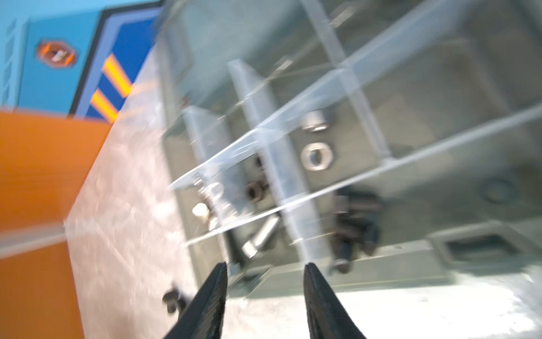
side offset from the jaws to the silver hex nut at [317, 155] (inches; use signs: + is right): 2.1
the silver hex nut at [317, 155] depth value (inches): 7.3
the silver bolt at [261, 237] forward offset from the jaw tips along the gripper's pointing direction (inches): 3.5
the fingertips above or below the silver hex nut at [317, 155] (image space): below
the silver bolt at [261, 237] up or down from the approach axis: down
